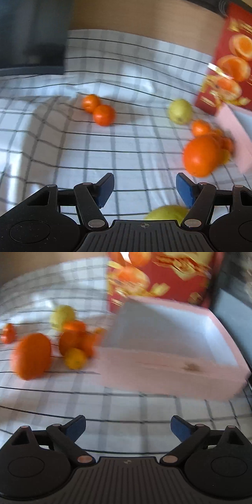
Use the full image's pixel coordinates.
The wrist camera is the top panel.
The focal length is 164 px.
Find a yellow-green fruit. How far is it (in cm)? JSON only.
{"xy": [180, 111], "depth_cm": 35.4}
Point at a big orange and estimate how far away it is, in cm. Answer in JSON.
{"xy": [200, 156], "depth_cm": 24.9}
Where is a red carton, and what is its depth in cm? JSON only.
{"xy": [246, 61], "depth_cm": 34.7}
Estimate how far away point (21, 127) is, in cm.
21.5
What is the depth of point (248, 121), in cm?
44.9
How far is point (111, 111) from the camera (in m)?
0.31
